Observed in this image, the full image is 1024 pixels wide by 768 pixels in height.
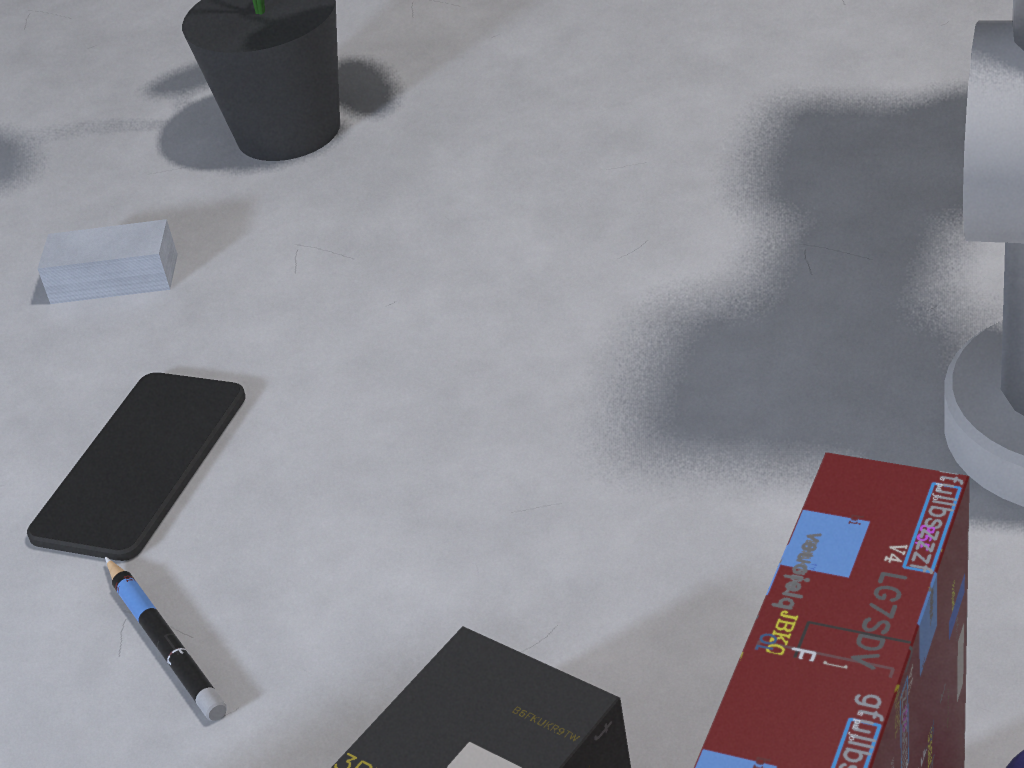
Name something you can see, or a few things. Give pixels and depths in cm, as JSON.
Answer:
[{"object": "marker", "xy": [167, 643], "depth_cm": 97.5}]

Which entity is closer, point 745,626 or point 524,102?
point 745,626

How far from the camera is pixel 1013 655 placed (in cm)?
90.5

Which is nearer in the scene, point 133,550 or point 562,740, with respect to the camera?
point 562,740

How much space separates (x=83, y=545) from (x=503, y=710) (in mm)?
314

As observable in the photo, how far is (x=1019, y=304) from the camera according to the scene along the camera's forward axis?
942mm

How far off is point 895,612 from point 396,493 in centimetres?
45.1

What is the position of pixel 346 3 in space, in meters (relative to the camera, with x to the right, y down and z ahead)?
(-0.132, -0.304, 1.517)

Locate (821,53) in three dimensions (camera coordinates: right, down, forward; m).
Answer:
(0.221, -0.236, 1.356)

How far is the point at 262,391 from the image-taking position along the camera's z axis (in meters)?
1.144

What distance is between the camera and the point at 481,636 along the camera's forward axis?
2.889 ft

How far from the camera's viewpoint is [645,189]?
4.114ft

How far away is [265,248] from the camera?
1263mm

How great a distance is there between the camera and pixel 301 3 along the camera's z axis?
1.316m

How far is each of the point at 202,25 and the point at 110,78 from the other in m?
0.192

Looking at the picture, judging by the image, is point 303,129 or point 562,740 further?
point 303,129

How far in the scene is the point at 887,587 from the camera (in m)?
0.660

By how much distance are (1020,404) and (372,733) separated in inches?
14.98
